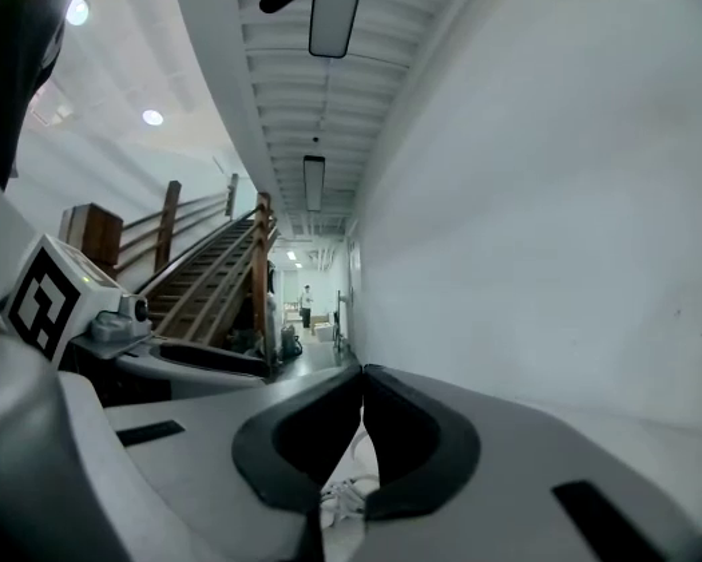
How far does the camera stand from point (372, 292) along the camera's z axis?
2320 millimetres

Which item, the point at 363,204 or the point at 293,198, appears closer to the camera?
the point at 363,204

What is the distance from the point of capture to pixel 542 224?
0.405 metres

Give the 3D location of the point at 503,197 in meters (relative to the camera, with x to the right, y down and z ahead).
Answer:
(0.512, -0.275, 0.528)

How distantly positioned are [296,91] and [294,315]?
14.041ft

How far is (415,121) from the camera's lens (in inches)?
40.86

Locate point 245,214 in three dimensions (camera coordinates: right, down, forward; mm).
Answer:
(-1111, -669, 1900)

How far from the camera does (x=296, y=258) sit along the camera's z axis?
15.699ft

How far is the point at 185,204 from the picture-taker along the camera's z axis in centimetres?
269.8

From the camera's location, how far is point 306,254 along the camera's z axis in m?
4.826

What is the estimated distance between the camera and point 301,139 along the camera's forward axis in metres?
1.846

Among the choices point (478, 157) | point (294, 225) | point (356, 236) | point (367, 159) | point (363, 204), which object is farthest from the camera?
point (294, 225)

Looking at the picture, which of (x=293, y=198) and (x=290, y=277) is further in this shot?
(x=290, y=277)

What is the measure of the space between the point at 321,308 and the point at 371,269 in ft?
9.259

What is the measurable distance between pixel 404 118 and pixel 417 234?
3.012ft

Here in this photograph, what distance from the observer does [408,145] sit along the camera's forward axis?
117.0 centimetres

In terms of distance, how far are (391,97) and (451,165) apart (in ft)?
3.782

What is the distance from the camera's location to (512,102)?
382 millimetres

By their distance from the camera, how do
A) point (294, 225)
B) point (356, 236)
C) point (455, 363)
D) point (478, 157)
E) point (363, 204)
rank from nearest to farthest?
1. point (478, 157)
2. point (455, 363)
3. point (363, 204)
4. point (356, 236)
5. point (294, 225)

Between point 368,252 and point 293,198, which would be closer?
point 368,252

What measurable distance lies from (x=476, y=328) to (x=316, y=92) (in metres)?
2.001

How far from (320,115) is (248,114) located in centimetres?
66.1

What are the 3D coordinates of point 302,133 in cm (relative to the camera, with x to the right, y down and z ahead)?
(-52.8, -151.9, 174.1)
